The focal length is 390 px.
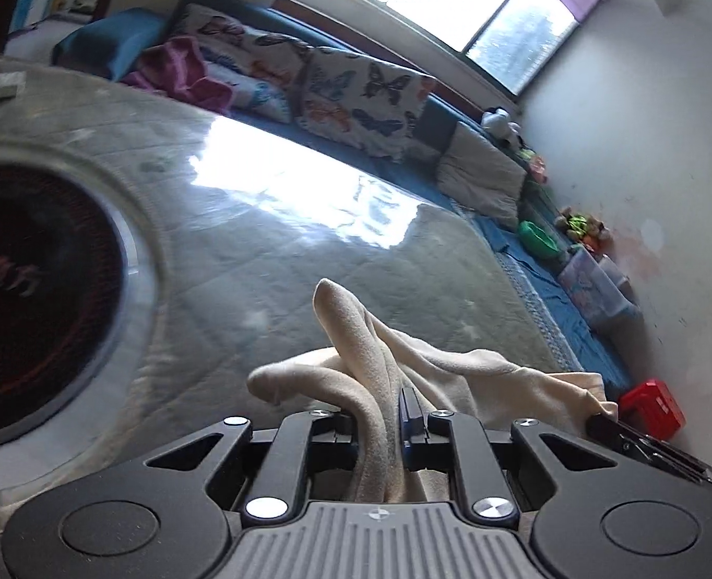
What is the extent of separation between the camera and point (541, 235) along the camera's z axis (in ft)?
6.635

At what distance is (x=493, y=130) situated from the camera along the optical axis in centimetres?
207.0

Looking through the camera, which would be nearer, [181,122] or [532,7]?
[181,122]

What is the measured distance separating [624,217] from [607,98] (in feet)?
2.979

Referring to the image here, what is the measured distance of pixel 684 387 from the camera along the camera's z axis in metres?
1.327

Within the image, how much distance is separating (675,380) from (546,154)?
174.9 centimetres

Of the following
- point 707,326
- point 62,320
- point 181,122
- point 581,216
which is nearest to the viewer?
point 62,320

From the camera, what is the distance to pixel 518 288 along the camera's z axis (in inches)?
60.75

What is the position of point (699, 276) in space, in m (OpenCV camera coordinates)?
(1.714, -0.083, 1.371)

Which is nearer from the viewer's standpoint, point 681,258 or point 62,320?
point 62,320

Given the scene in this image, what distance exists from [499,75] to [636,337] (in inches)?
85.00

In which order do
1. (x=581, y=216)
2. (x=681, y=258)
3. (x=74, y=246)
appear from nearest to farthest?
(x=74, y=246) → (x=681, y=258) → (x=581, y=216)

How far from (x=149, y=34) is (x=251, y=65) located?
18.30 inches

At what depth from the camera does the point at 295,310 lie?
0.922 ft

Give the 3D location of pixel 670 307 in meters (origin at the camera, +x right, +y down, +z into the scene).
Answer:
(1.593, 0.078, 1.492)

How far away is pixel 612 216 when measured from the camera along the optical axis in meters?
1.895

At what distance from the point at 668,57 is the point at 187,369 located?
2944 millimetres

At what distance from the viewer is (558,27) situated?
222.9cm

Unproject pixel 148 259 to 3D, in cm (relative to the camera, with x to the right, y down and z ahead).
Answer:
(-14.3, -2.2, 23.9)

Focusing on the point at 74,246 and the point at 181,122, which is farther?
the point at 181,122

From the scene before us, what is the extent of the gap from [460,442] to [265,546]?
0.177 feet

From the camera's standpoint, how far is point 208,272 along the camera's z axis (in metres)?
0.260

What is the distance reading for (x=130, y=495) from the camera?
0.060 metres
